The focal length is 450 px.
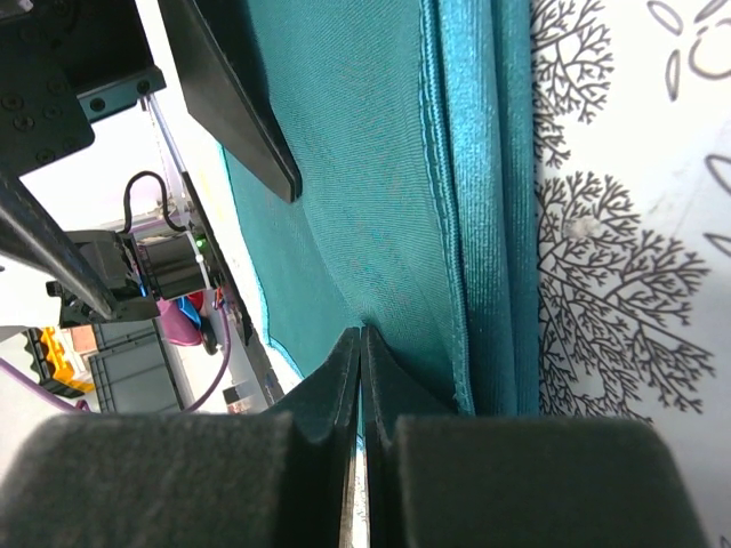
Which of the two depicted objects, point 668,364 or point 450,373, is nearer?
point 668,364

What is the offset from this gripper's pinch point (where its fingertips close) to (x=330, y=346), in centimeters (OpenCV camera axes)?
(-1.4, 1.0, 4.5)

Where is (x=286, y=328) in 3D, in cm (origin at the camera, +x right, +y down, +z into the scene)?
(-4.6, 2.9, 26.1)

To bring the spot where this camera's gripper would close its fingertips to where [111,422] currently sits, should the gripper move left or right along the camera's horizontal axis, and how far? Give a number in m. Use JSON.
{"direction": "left", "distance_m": 0.018}

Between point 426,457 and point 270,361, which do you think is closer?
point 426,457

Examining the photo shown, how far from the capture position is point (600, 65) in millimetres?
57

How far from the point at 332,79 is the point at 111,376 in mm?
2591

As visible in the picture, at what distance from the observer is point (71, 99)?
16.6cm

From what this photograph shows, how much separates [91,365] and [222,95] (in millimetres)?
2591

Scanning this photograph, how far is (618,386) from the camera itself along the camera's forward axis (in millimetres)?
71

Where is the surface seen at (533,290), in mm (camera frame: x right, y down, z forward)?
(29, 2, 77)

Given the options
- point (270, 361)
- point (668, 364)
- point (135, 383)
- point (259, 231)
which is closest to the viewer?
point (668, 364)

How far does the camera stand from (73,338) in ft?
7.69

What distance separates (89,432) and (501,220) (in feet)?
0.20

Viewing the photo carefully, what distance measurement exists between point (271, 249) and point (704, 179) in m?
0.20

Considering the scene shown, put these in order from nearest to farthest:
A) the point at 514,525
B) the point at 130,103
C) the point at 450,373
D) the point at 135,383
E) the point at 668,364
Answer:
the point at 514,525 → the point at 668,364 → the point at 450,373 → the point at 130,103 → the point at 135,383

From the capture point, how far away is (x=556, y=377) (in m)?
0.08

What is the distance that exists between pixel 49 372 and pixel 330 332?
283.6cm

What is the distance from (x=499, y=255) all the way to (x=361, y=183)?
0.177ft

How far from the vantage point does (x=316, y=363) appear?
0.733 feet

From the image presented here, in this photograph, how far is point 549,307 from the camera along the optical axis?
79mm

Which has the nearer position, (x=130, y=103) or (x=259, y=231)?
(x=130, y=103)

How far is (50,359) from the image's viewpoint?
2386 millimetres

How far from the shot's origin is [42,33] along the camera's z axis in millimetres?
150

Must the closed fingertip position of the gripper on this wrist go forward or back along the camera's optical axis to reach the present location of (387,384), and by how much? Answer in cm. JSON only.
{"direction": "back", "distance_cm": 5.6}

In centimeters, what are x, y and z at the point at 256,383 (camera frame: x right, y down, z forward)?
(-12.5, 11.9, 51.1)

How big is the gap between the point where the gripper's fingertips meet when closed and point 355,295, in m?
0.01
